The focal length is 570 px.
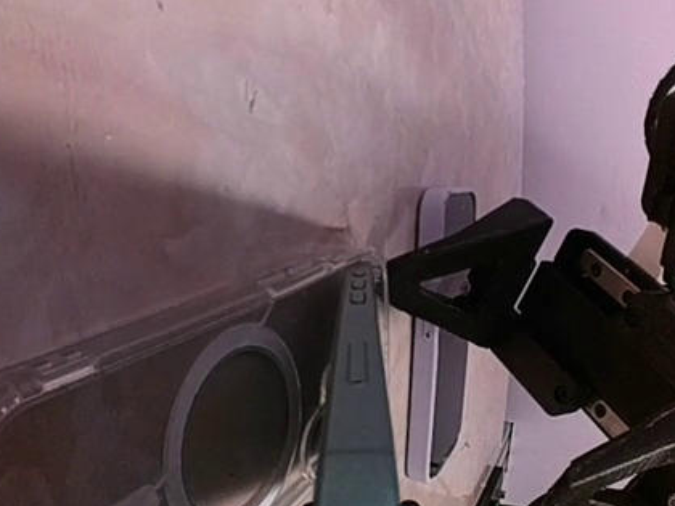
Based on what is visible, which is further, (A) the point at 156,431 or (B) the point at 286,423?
(B) the point at 286,423

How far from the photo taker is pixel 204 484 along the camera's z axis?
0.12 m

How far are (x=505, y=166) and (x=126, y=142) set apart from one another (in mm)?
459

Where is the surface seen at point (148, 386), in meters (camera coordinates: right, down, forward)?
(-0.037, 0.026, 0.105)

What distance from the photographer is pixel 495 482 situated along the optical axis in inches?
22.64

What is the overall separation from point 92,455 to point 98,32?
74 millimetres

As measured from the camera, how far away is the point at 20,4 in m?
0.07

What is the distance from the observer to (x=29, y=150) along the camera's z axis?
3.04 inches

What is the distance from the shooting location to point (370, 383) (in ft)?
0.32

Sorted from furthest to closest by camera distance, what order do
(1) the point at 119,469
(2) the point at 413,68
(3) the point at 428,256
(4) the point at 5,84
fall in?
1. (2) the point at 413,68
2. (3) the point at 428,256
3. (1) the point at 119,469
4. (4) the point at 5,84

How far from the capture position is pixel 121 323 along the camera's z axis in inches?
3.87

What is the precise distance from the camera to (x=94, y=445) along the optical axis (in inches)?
3.62

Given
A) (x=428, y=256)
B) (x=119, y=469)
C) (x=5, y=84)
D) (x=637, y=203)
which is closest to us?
(x=5, y=84)

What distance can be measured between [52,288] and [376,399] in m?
0.06

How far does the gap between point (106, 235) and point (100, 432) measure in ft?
0.12

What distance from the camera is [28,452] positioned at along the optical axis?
7.9cm

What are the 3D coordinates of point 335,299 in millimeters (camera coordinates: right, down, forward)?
(-1, 15, 178)

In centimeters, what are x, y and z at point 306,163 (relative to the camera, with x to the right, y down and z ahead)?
(-0.9, -2.5, 15.8)

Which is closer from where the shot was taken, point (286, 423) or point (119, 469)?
point (119, 469)

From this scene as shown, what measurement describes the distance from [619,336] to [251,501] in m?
0.15

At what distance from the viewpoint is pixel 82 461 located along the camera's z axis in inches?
3.52

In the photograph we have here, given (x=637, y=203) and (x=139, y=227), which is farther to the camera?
(x=637, y=203)

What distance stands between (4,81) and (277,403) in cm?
10.9
